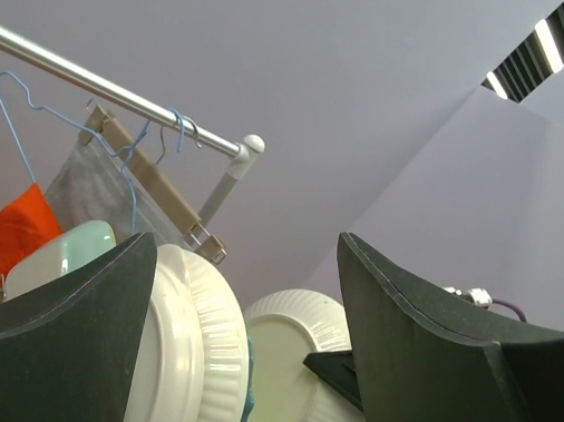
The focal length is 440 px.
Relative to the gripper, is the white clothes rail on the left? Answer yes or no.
Yes
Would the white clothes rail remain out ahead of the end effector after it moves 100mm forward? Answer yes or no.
Yes
